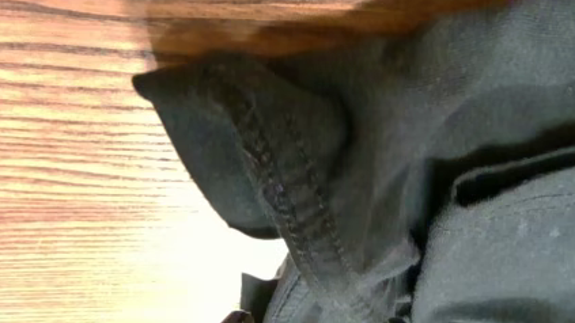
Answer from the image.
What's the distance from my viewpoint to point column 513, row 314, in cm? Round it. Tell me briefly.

The range from the camera to point column 513, row 314 is 20 cm.

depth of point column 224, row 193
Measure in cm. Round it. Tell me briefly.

Seen from the camera, point column 224, row 193 lies at a depth of 15 cm.

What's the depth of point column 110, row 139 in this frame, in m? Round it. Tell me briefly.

The z-distance from the camera to point column 110, row 139 is 0.14 m.

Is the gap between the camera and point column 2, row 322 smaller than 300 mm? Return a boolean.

true

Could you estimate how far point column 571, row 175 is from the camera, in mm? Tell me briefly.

From the viewpoint of this photo, point column 571, row 175 is 137 mm away.

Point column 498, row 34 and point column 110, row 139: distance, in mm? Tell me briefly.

Straight-line distance, point column 498, row 34 to point column 110, row 139: 112 mm.

